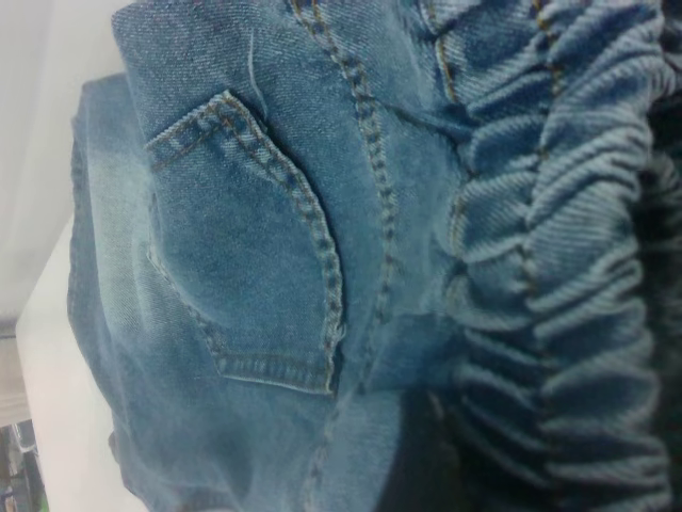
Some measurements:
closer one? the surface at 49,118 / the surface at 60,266 the surface at 49,118
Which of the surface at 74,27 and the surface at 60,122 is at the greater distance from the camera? the surface at 60,122
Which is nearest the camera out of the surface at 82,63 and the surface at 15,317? the surface at 82,63
